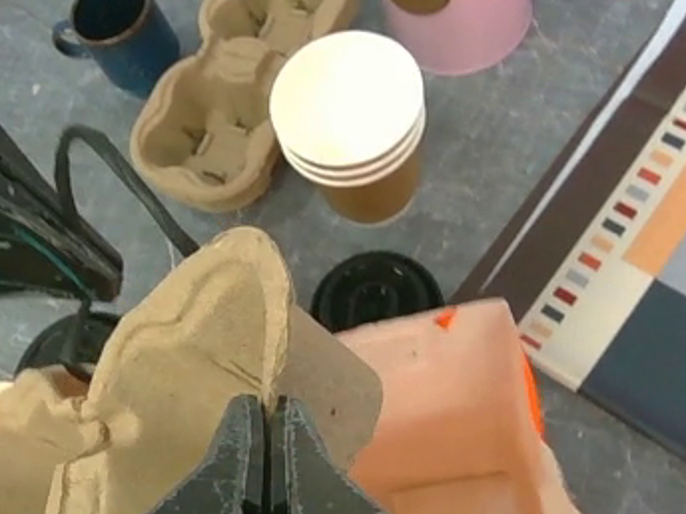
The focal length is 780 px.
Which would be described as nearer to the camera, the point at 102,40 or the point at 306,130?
the point at 306,130

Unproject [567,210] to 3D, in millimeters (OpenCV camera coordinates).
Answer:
(147, -30, 528)

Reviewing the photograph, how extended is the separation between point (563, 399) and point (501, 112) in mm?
208

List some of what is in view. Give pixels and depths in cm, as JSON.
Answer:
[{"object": "brown pulp cup carrier", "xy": [186, 345], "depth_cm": 19.4}, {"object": "striped placemat", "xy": [681, 349], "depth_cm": 48.0}, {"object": "dark blue mug", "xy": [116, 26], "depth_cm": 60.5}]

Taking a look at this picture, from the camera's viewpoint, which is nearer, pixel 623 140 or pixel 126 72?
pixel 623 140

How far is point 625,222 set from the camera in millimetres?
518

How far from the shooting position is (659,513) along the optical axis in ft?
1.471

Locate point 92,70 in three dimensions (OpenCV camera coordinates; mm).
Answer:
(-212, -157, 654)

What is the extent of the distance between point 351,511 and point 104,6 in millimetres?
579

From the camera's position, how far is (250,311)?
0.586 ft

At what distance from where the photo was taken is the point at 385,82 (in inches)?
17.90

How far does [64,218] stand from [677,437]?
37.3cm

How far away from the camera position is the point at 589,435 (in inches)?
18.57

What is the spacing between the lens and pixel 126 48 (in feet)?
1.859

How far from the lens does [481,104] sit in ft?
1.877

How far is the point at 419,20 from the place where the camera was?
0.539m

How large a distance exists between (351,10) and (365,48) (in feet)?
0.364

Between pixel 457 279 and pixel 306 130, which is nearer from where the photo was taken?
pixel 306 130
